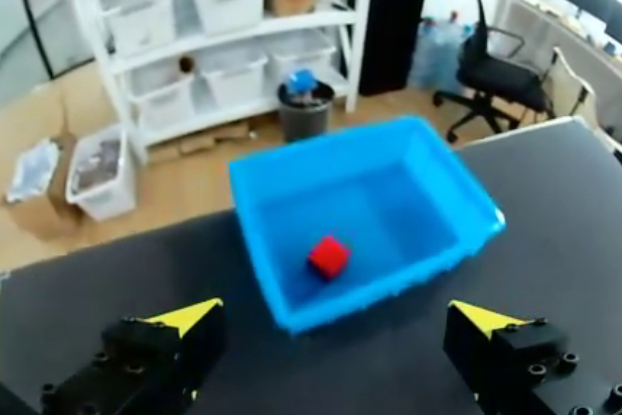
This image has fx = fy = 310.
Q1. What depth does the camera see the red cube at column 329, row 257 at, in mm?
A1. 276 mm

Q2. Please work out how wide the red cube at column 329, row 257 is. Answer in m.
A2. 0.032 m

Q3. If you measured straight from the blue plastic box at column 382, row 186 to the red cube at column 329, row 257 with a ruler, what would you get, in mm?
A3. 130 mm

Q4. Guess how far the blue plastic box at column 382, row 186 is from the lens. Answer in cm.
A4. 36.9 cm

